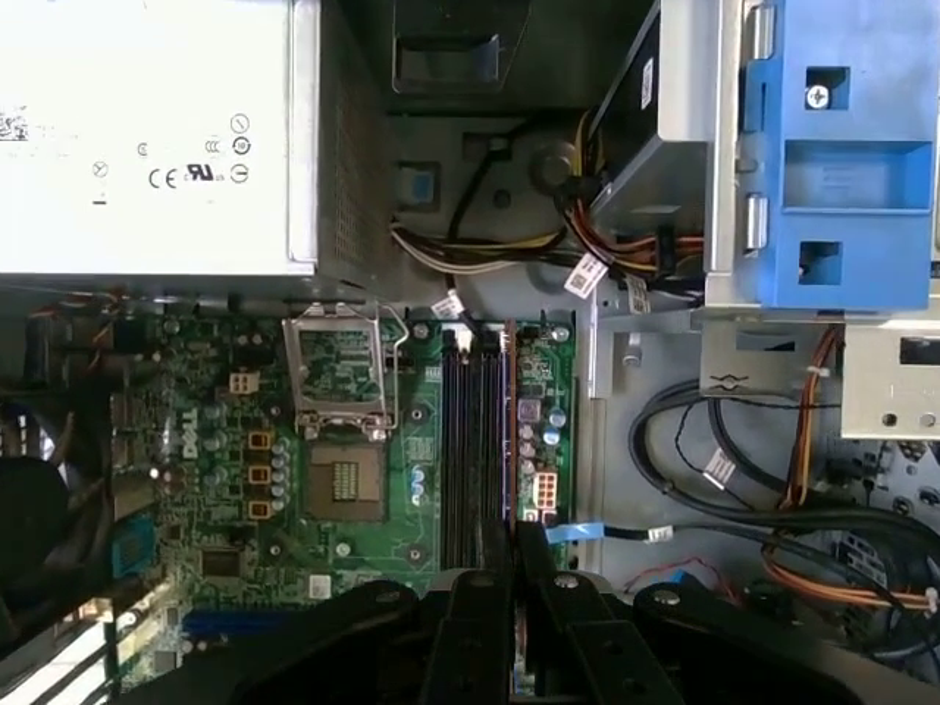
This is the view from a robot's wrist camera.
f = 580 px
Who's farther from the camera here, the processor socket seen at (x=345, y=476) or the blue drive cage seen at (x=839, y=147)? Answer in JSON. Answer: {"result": "processor socket"}
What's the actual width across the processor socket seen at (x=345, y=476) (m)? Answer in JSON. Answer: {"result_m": 0.041}
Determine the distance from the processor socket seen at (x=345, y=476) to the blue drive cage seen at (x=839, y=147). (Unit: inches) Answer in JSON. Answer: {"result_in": 10.0}
